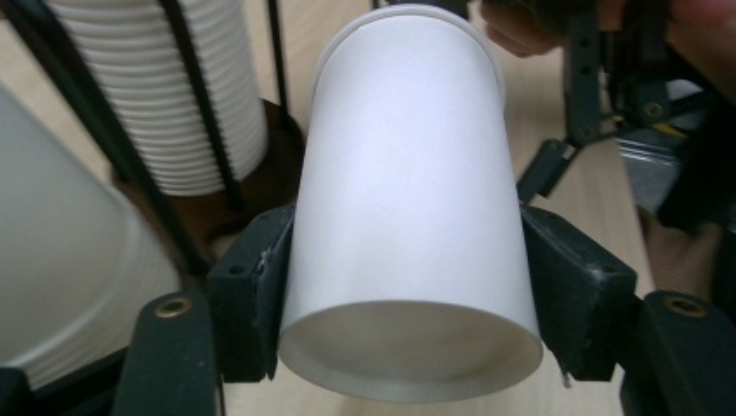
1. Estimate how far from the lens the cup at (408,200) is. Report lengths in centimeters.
Approximately 6.8 centimeters.
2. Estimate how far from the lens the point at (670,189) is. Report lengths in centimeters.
Approximately 41.7 centimeters.
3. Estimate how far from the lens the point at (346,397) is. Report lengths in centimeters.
Approximately 15.3 centimeters.
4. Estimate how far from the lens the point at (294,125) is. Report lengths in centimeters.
Approximately 23.3 centimeters.
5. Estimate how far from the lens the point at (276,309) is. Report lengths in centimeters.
Approximately 7.7 centimeters.
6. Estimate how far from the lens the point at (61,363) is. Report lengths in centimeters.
Approximately 11.2 centimeters.
